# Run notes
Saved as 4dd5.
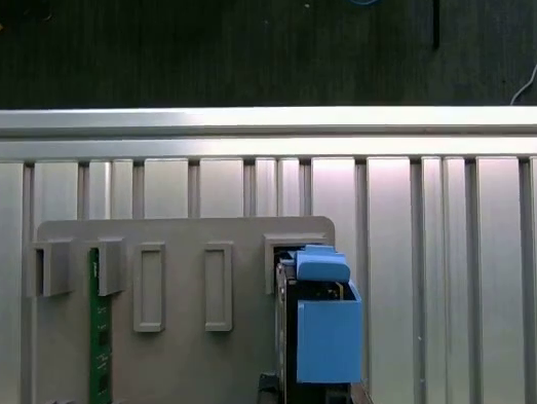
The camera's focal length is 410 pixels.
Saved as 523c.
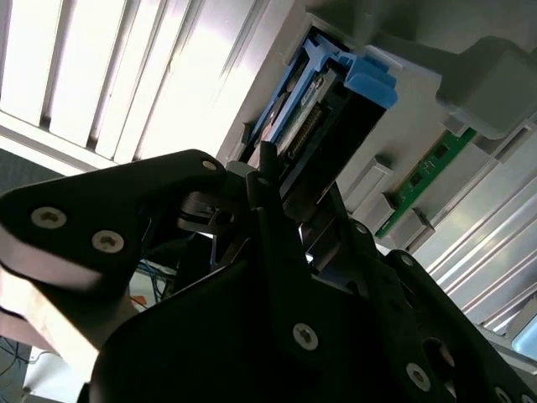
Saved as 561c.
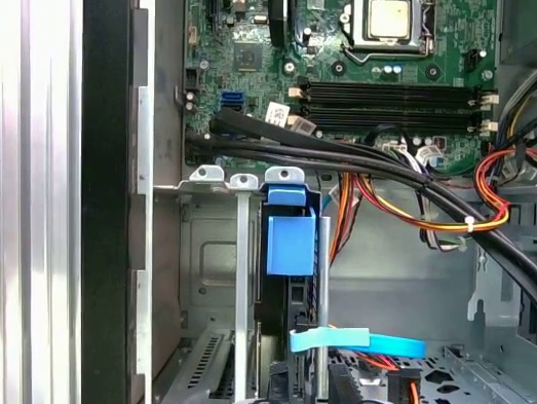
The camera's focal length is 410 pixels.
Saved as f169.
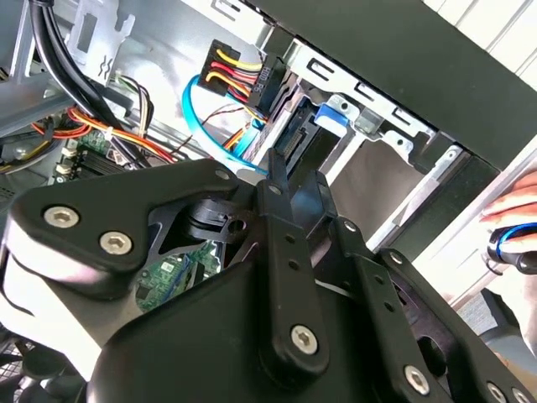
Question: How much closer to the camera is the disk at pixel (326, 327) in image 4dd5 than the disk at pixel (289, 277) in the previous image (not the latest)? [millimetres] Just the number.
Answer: 67

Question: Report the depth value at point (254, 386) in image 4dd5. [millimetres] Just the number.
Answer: 272

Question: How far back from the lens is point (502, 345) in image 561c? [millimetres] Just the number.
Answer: 294

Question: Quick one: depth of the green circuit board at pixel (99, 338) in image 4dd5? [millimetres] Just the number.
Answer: 262

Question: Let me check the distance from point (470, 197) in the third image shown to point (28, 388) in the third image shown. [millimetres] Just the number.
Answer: 400

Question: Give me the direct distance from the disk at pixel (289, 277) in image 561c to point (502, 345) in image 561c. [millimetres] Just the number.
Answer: 215

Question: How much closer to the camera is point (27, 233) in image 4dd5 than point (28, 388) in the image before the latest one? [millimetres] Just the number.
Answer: 52

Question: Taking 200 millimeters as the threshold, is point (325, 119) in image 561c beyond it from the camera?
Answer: yes

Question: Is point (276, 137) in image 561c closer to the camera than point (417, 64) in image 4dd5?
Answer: yes

